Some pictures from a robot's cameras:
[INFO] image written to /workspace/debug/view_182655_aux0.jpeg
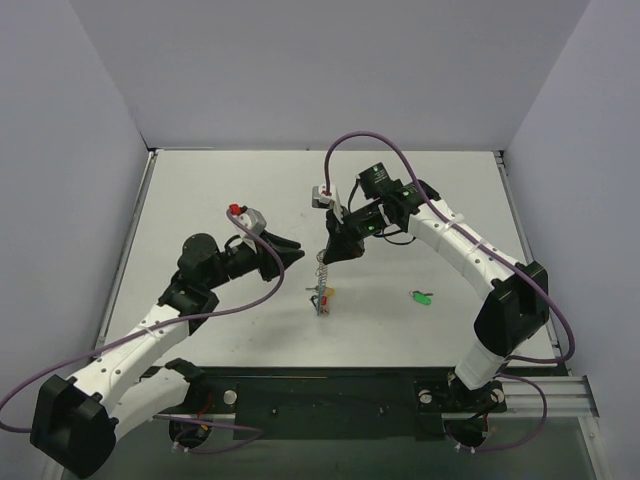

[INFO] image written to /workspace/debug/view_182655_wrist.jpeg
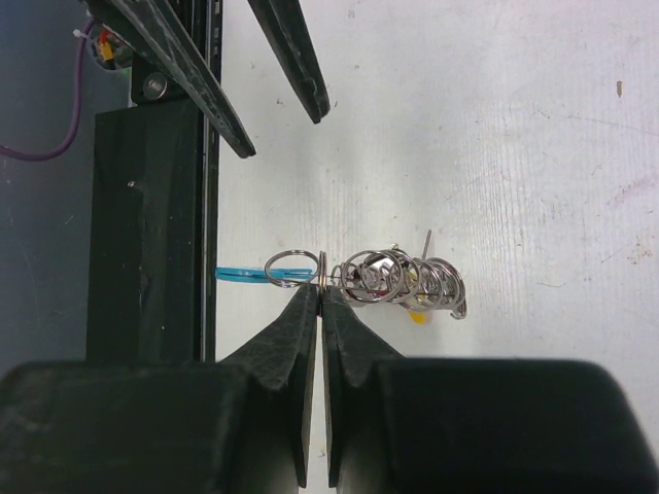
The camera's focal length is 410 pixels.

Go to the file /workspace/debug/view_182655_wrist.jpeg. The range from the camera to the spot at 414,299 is 15.2 cm.
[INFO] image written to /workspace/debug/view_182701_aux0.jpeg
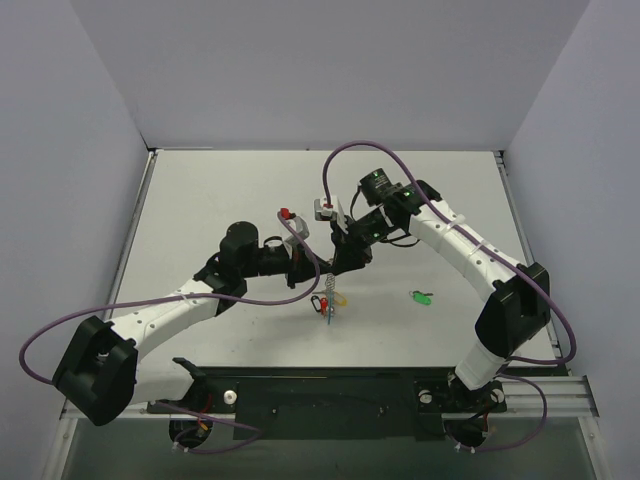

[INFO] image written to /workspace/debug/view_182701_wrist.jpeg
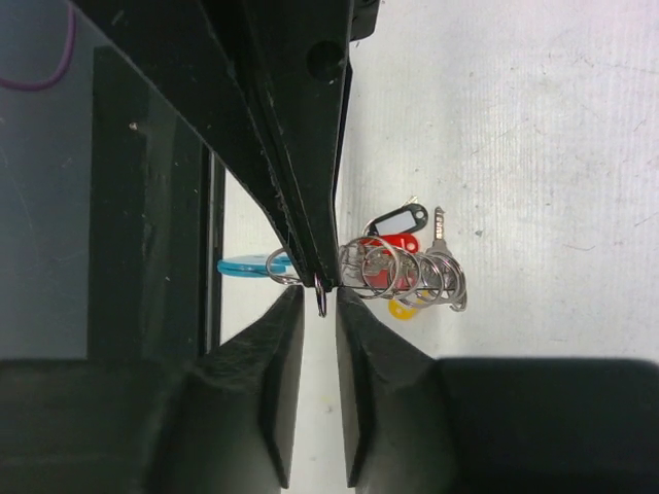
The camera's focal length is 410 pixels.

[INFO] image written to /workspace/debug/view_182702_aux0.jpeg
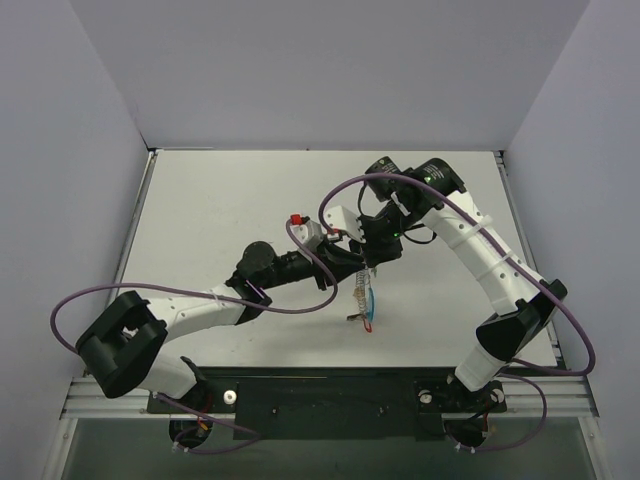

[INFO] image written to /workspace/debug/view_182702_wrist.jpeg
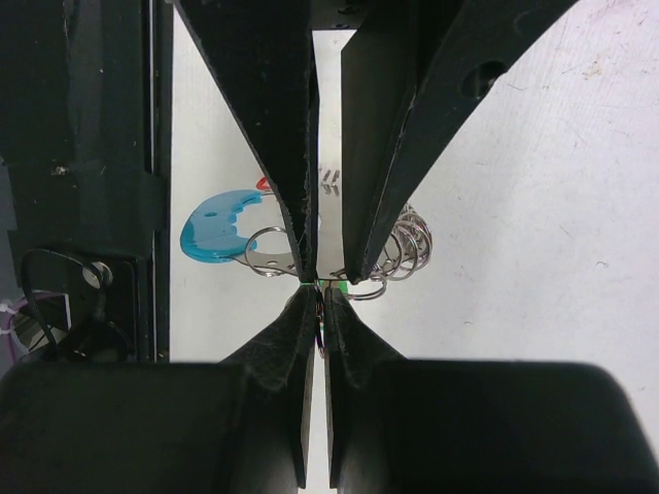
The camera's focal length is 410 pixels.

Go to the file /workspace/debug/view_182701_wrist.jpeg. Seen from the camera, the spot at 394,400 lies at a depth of 4.4 cm.
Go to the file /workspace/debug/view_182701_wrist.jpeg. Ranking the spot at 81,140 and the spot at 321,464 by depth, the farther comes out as the spot at 81,140.
